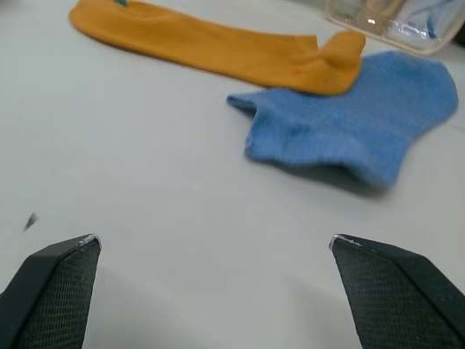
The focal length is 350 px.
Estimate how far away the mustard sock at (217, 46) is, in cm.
25.2
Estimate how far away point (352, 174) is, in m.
0.175
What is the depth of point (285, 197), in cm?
16.2
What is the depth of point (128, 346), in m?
0.102
